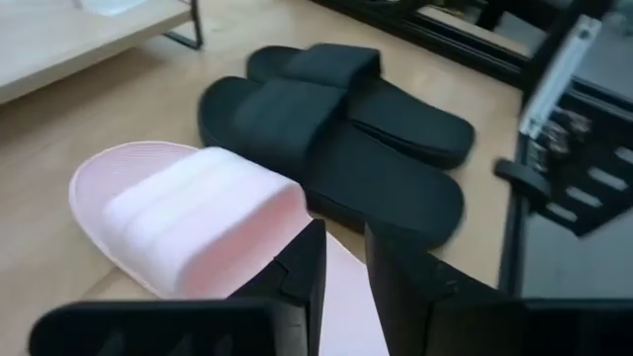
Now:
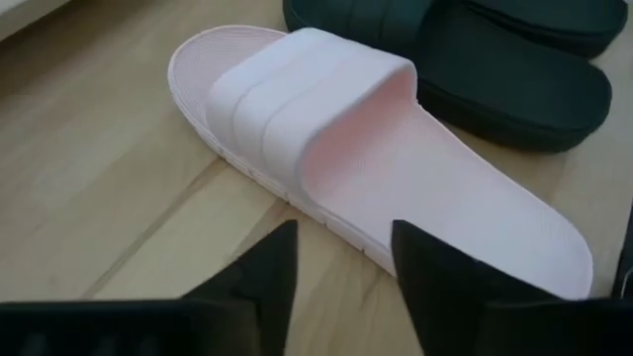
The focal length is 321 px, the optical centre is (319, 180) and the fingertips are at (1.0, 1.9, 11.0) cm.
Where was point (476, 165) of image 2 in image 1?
[357, 270]
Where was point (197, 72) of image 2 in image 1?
[100, 187]
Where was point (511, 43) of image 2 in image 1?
[388, 156]
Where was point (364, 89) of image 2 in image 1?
[248, 209]
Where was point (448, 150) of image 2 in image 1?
[330, 256]
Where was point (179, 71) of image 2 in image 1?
[80, 188]
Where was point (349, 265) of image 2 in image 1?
out of view
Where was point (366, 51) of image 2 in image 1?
[256, 173]
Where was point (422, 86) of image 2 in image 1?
[312, 196]
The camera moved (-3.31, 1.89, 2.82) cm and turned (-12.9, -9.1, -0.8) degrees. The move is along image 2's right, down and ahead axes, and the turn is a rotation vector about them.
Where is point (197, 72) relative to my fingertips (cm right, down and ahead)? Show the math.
Same point in image 1: (100, 187)
Lens distortion: small
With the camera's turn undone = (100, 187) rotated by (12.9, 9.1, 0.8) degrees = (165, 114)
Parallax in y = 114 - 72 = 42 px
Pixels from centre = 114 - 180 = -66 px
Depth = (focal length · move down - pixels from centre · move ahead) / parallax = (321 · 1.89 - (-66) · 2.82) / 42 = (606.69 - (-186.12)) / 42 = 792.81 / 42 = 18.9 cm
Right of the camera = (x - centre x) · depth / focal length = (197 - 319) · 18.9 / 321 = -7.2 cm
Down from the camera = (y - centre y) · depth / focal length = (72 - 180) · 18.9 / 321 = -6.4 cm
Offset = (right, down, depth) - fingertips = (-7.2, -6.4, 18.9) - (1.0, 1.9, 11.0) = (-8.2, -8.3, 7.9) cm
Between the fingers? no
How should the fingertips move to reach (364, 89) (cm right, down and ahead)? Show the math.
Same point in image 1: (248, 209)
Lens distortion: small
With the camera's turn undone = (248, 209) rotated by (12.9, 9.1, 0.8) degrees = (300, 136)
Parallax in x = 300 - 364 = -64 px
Pixels from centre = 300 - 319 = -19 px
Depth = (focal length · move right - pixels from centre · move ahead) / parallax = (321 · (-3.31) - (-19) · 2.82) / (-64) = (-1062.51 - (-53.58)) / (-64) = -1008.93 / (-64) = 15.8 cm
Right of the camera = (x - centre x) · depth / focal length = (364 - 319) · 15.8 / 321 = 2.2 cm
Down from the camera = (y - centre y) · depth / focal length = (89 - 180) · 15.8 / 321 = -4.5 cm
Offset = (right, down, depth) - fingertips = (2.2, -4.5, 15.8) - (1.0, 1.9, 11.0) = (1.2, -6.4, 4.8) cm
Between the fingers? no
